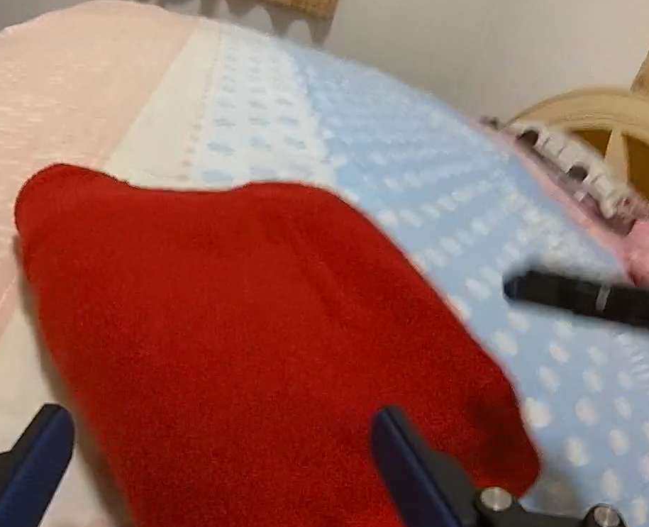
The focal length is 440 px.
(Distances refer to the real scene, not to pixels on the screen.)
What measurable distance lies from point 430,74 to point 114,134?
7.254ft

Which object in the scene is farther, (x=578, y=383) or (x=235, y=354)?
(x=578, y=383)

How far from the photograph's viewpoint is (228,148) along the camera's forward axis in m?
0.424

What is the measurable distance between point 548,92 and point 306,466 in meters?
2.102

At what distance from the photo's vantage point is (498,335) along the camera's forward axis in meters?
0.350

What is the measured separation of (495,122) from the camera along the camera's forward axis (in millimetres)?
1979

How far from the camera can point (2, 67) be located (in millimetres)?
402

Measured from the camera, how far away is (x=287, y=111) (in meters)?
0.594

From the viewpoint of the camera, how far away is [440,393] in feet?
0.552

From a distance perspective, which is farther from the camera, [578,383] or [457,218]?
[457,218]

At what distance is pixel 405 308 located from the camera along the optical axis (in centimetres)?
19.0

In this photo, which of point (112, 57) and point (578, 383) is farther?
point (112, 57)

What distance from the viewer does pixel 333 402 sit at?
0.484 ft

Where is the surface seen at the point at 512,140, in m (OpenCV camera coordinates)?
(0.723, -0.458, 1.480)

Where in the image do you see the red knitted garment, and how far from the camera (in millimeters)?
(253,379), 141 millimeters

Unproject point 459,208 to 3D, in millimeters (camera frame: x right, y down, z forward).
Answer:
(184, -73, 562)

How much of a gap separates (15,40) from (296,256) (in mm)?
677

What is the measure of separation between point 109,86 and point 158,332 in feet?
1.444
